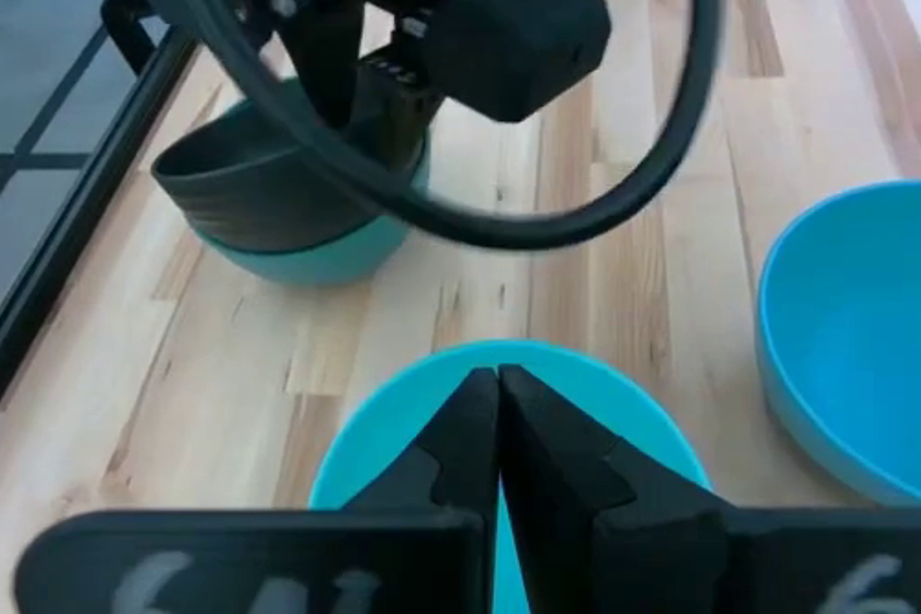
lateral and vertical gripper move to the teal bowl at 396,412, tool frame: 2.8 centimetres to the left / 8.2 centimetres down
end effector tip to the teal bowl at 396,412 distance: 15.3 centimetres
